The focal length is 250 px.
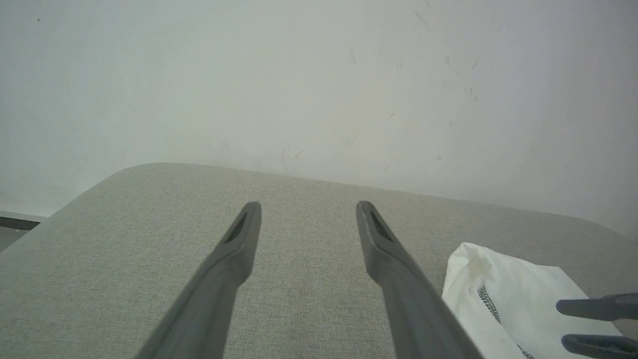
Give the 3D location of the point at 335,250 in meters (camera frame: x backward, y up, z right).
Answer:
(-0.291, -0.091, 0.023)

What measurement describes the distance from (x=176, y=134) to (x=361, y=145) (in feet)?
1.49

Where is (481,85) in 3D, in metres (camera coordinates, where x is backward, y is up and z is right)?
(-0.536, 0.198, 0.371)

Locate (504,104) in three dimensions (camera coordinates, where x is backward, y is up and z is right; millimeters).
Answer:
(-557, 162, 440)

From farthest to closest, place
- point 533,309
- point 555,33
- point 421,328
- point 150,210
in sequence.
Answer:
1. point 555,33
2. point 150,210
3. point 533,309
4. point 421,328

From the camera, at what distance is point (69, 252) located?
0.800 ft

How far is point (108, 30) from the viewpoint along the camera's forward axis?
475 mm

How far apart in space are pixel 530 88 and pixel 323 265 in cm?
62.8

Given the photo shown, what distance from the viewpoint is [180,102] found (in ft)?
1.81

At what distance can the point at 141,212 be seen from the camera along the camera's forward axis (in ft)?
1.03

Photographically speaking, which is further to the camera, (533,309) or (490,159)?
(490,159)

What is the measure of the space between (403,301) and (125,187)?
0.44 m

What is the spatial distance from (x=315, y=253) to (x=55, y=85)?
0.70m

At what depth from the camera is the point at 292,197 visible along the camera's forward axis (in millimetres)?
390

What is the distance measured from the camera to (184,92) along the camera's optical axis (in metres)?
0.54

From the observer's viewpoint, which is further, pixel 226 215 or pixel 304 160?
pixel 304 160

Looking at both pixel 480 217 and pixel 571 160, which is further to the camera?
pixel 571 160

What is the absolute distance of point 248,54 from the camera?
0.51m

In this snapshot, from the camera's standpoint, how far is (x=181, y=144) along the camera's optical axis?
60.3 cm

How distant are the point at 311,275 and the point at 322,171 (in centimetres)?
40.4

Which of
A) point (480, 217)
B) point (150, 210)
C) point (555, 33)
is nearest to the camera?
point (150, 210)

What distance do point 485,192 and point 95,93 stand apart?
39.91 inches

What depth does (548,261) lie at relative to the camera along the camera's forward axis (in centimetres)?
31.1
